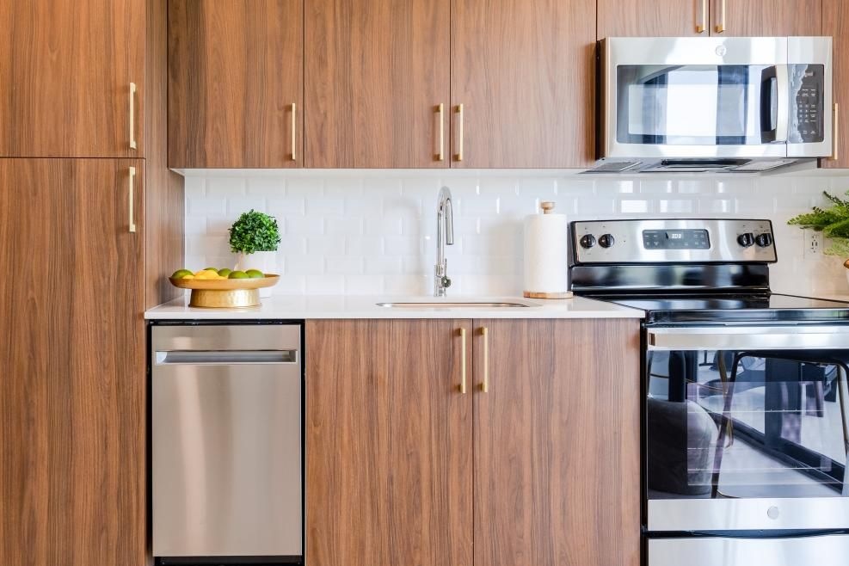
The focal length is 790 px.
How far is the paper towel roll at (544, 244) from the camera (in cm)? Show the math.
Edges: (547, 201), (547, 299)
Real size ≈ 33.4 cm
Size in the image = 299 - 201 = 98 px
Distance from the camera = focal length × real size / size in the image = 790 × 33.4 / 98 = 269.2 cm
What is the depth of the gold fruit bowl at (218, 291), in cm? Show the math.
Edges: (170, 281), (279, 278)
Real size ≈ 32.5 cm
Size in the image = √((279 - 170)² + (281 - 278)²) = 109 px
Distance from the camera = focal length × real size / size in the image = 790 × 32.5 / 109 = 235.6 cm
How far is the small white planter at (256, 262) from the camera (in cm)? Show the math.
Edges: (262, 251), (262, 298)
Real size ≈ 16.7 cm
Size in the image = 298 - 251 = 47 px
Distance from the camera = focal length × real size / size in the image = 790 × 16.7 / 47 = 280.7 cm
